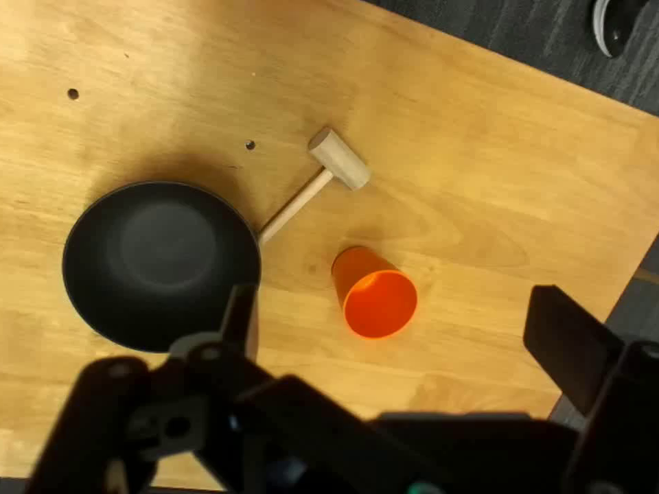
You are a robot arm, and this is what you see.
From the camera's viewpoint, the closer of the wooden mallet at pixel <339, 159> and the point at <160, 398> is the point at <160, 398>.
The point at <272, 262> appears at a camera distance of 54.0 cm.
The distance from the wooden mallet at pixel <339, 159> to the point at <160, 398> is 39.4 cm.
The distance from the camera to the point at <209, 221> is 49.5 cm.
In camera coordinates, the point at <419, 237> has a depth of 57.1 cm.
From the viewpoint of this photo, the point at <176, 125> is 45.9 cm away.
